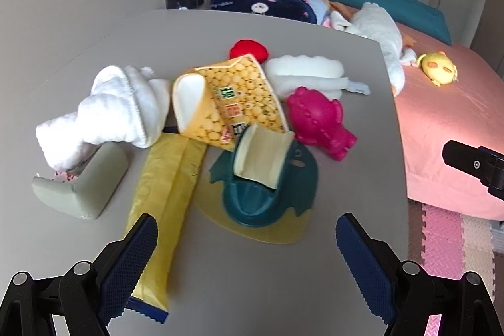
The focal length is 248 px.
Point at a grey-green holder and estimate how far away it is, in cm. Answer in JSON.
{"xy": [87, 190], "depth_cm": 13.8}
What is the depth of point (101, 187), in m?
0.150
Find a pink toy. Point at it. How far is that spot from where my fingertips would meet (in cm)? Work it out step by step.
Where the fingertips would meet: at (247, 221), depth ≈ 13.1 cm
Pink toy: at (317, 122), depth ≈ 18.1 cm
Ahead = object depth − fingertip depth = 18.1 − 13.1 = 5.0 cm
Right of the fingertips ≈ 5.3 cm
Down from the fingertips ≈ -6.1 cm
Distance = √(ahead² + right² + down²) = √(5.0² + 5.3² + (-6.1)²) = 9.5 cm
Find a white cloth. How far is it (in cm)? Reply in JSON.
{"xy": [115, 111], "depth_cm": 14.7}
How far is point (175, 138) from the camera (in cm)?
19.2
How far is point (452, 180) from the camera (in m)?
0.798
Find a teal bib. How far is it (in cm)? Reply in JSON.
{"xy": [267, 190], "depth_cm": 15.2}
